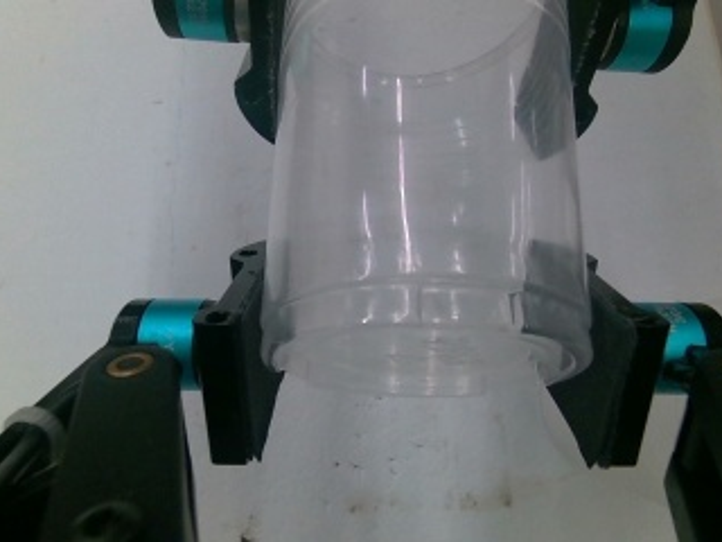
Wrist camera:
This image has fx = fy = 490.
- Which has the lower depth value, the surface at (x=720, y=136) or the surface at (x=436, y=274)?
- The surface at (x=436, y=274)
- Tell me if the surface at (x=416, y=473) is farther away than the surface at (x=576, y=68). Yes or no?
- Yes
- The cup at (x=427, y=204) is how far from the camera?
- 7.8 centimetres
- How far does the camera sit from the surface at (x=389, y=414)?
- 23.0 centimetres
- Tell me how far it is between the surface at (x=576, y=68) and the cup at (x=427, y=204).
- 4.5 centimetres
